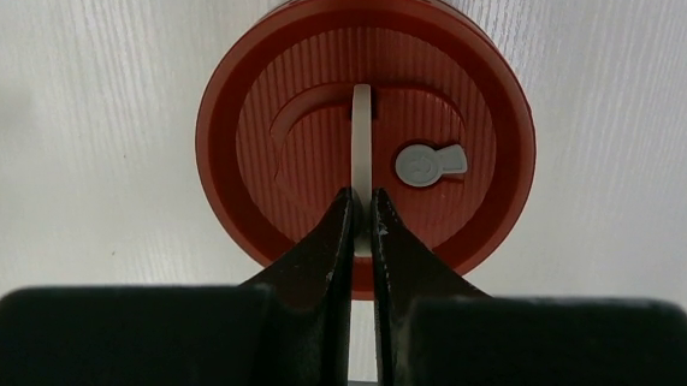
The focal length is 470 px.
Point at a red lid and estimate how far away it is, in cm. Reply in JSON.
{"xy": [273, 117], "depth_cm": 15.6}
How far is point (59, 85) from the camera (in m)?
0.216
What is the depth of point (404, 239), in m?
0.101
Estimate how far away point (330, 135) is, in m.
0.155
